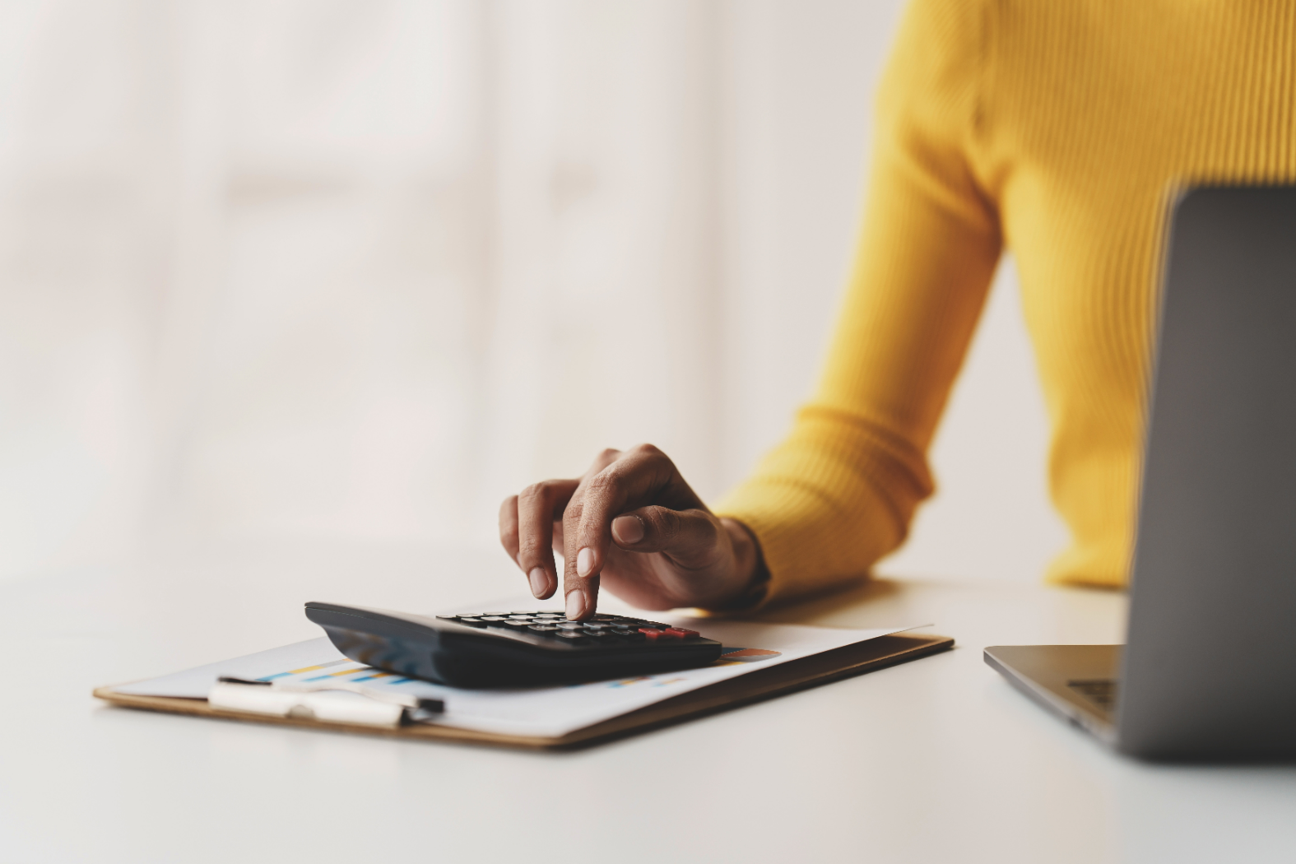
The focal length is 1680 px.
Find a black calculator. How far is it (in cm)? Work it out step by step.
Location: (508, 645)
Edges: (306, 614), (718, 653)
Size in the image = sqrt((718 - 306)^2 + (653 - 614)^2) = 414 px
Real size: about 17.4 cm
Depth = focal length * real size / size in the image = 1680 * 17.4 / 414 = 70.6 cm
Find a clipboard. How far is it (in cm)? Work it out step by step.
Location: (619, 724)
Edges: (100, 699), (949, 647)
Size in the image = sqrt((949 - 100)^2 + (699 - 647)^2) = 851 px
Real size: about 36.3 cm
Depth = focal length * real size / size in the image = 1680 * 36.3 / 851 = 71.7 cm
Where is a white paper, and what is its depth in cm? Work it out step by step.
Location: (529, 701)
Edges: (114, 688), (898, 629)
Size in the image = sqrt((898 - 114)^2 + (688 - 629)^2) = 786 px
Real size: about 33.5 cm
Depth = focal length * real size / size in the image = 1680 * 33.5 / 786 = 71.6 cm
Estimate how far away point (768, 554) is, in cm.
98.1
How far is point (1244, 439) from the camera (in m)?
0.56
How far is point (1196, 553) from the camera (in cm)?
56.8
